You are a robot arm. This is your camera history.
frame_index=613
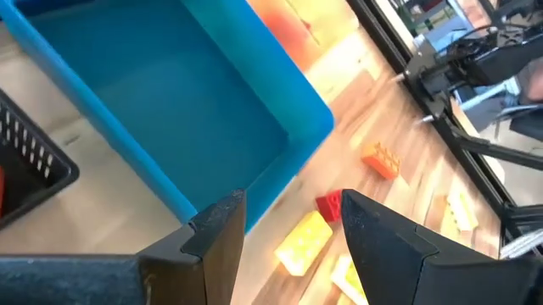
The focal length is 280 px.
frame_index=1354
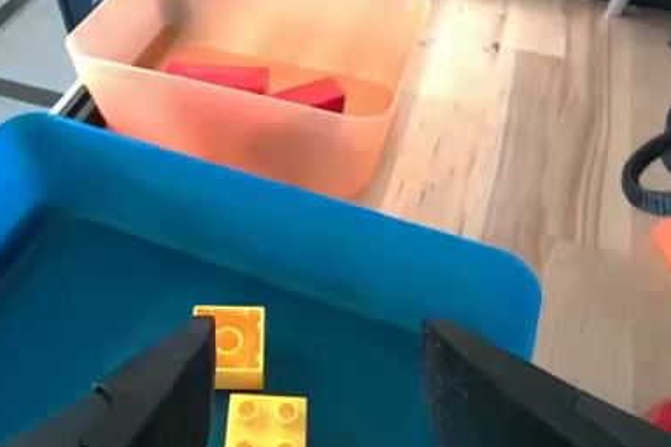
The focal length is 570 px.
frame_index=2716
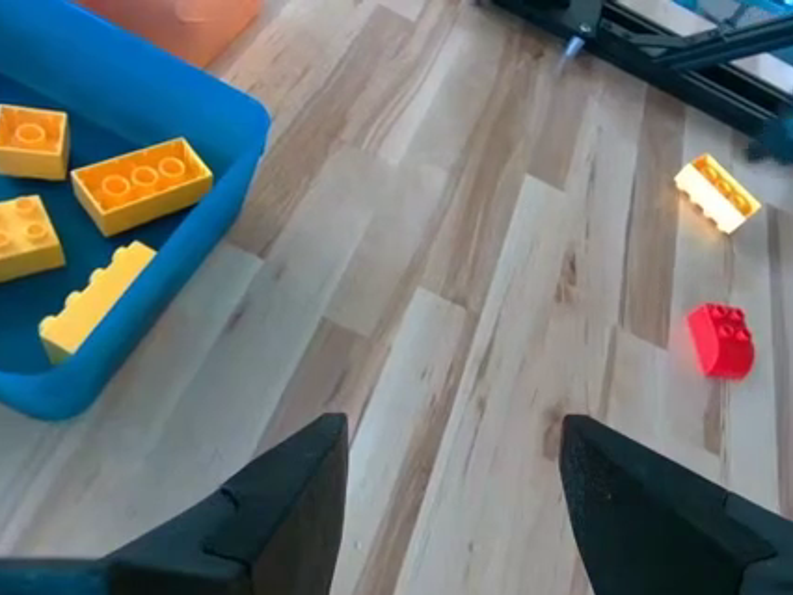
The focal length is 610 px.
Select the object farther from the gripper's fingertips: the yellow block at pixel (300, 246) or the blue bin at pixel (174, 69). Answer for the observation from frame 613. blue bin
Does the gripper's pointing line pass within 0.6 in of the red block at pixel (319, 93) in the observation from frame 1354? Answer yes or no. no
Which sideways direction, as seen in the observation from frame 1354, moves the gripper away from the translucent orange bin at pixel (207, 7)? right
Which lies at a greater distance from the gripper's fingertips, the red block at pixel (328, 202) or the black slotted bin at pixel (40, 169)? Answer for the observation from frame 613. red block
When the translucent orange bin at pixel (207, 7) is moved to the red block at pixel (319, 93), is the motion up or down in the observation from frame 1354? down
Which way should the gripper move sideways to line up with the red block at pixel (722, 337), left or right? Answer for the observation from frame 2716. right
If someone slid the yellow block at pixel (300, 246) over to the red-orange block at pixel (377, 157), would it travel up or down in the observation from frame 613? up
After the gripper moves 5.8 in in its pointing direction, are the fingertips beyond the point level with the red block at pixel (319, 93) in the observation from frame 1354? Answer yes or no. no
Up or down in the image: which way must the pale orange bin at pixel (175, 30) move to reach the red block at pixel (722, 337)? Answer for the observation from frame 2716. down
